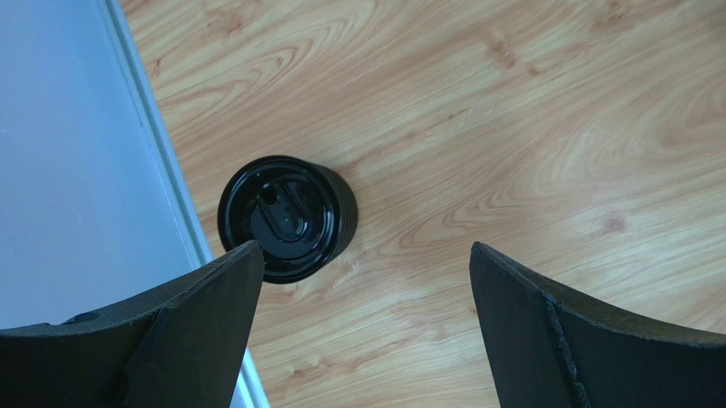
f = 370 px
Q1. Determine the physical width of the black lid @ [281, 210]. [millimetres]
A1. about 89 mm

